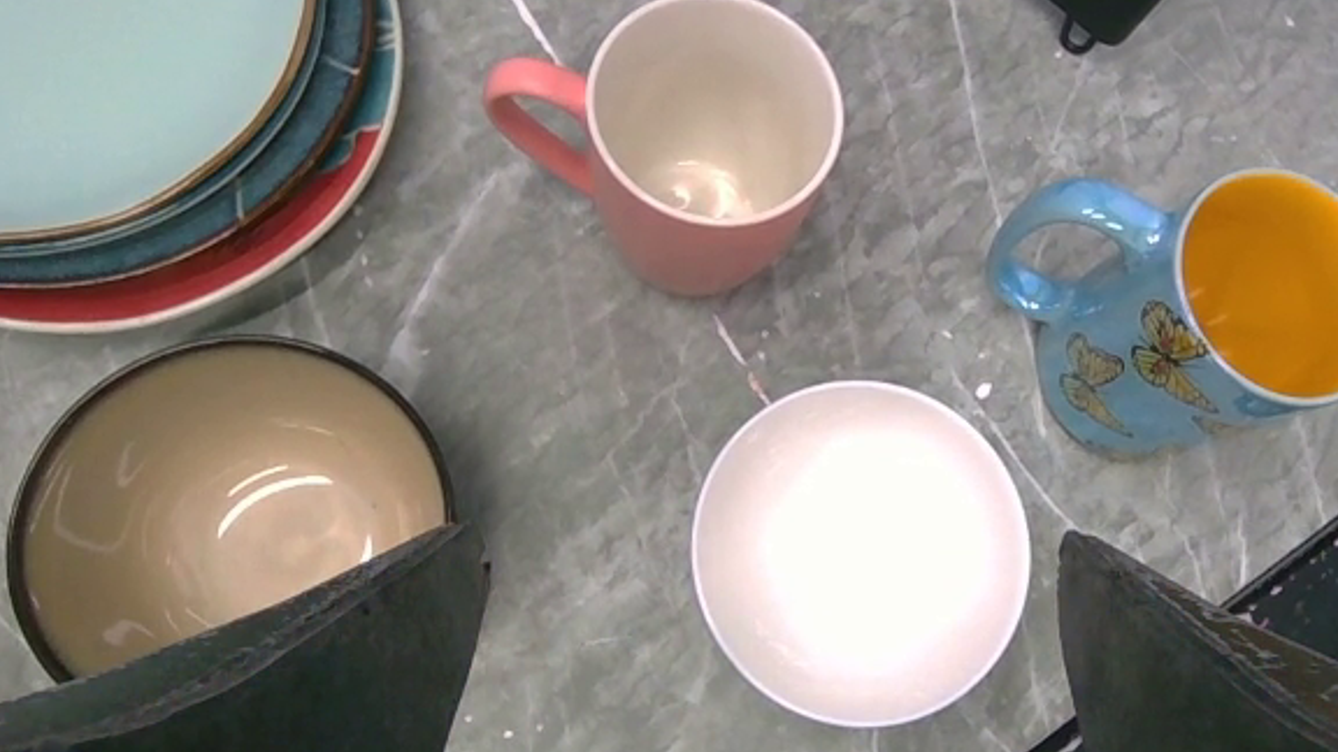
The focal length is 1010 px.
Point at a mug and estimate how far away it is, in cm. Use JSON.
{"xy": [1248, 323], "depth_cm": 39.1}
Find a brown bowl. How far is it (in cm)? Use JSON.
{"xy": [238, 470], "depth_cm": 33.6}
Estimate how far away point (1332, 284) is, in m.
0.361
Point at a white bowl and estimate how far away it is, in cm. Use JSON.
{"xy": [860, 523], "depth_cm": 37.6}
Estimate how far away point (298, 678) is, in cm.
9.5
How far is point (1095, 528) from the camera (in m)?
0.430
